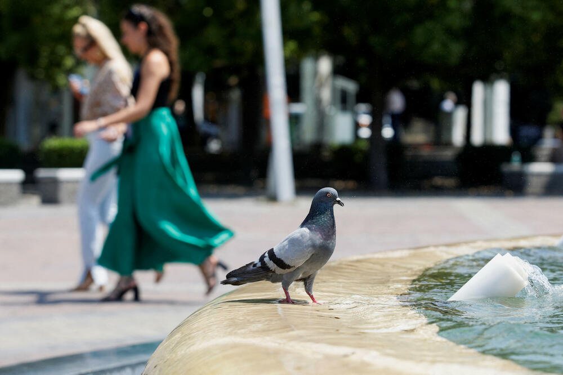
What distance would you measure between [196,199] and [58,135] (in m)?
21.5

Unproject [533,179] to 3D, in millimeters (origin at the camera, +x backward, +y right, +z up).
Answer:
(-16938, 5010, 162)

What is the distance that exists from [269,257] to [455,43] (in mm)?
15454

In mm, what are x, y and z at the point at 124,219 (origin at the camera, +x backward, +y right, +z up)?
(-5473, -1008, -208)

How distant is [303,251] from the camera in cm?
173

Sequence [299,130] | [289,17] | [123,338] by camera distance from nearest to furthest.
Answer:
[123,338] < [289,17] < [299,130]

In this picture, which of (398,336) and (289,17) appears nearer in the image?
(398,336)

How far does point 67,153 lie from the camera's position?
16.8m

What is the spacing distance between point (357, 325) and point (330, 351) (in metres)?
0.19

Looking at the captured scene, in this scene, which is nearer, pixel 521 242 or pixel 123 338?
pixel 521 242

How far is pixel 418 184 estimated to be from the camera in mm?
19953

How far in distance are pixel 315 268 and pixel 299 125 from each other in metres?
25.2

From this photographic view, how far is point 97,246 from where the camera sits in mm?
6090

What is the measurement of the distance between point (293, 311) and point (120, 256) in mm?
4121

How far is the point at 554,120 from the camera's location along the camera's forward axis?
42.2 m

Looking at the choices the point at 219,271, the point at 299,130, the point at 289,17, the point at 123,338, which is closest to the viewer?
the point at 123,338

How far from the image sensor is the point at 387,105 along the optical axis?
20.5m

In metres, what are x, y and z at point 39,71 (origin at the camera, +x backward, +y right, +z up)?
(-20.84, -5.93, 2.85)

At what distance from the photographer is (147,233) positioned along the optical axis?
5516mm

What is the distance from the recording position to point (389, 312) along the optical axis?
1502 millimetres

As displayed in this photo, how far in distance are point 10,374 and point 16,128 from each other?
23.8m

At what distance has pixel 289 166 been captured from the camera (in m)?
14.9

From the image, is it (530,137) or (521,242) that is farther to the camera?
(530,137)
